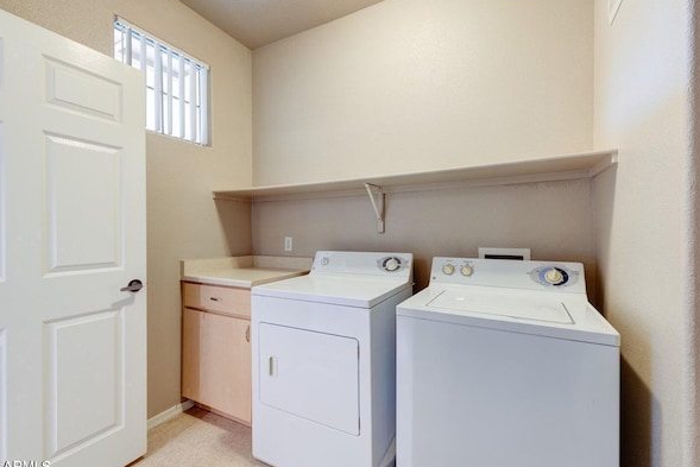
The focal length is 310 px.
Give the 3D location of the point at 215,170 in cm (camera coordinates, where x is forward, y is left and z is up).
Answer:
(230, 101, 47)

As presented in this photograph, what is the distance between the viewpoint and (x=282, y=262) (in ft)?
8.13

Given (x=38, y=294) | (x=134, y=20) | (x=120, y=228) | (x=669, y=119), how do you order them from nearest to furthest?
(x=669, y=119) < (x=38, y=294) < (x=120, y=228) < (x=134, y=20)

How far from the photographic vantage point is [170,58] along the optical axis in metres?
2.04

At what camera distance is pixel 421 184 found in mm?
1922

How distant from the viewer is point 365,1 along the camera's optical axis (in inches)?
81.0

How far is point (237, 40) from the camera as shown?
8.07 ft

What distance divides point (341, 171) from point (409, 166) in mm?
495

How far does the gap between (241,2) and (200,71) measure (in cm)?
55

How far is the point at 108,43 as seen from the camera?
1.66 m

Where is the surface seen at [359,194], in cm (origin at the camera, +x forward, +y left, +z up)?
(214, -6, 27)

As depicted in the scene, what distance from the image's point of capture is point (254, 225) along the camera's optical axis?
2624 mm

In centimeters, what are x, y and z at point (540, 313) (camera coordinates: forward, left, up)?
(113, -69, -29)

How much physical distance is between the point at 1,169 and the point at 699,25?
2.11 m

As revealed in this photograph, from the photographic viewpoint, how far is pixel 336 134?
2223 mm

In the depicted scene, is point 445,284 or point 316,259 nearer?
point 445,284

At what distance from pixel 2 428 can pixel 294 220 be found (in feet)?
5.75

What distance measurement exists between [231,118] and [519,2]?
2.01m

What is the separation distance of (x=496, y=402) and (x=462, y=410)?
116 mm

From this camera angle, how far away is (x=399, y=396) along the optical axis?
3.85 feet

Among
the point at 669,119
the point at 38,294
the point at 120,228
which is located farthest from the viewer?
the point at 120,228

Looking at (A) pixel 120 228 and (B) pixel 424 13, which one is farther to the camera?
(B) pixel 424 13
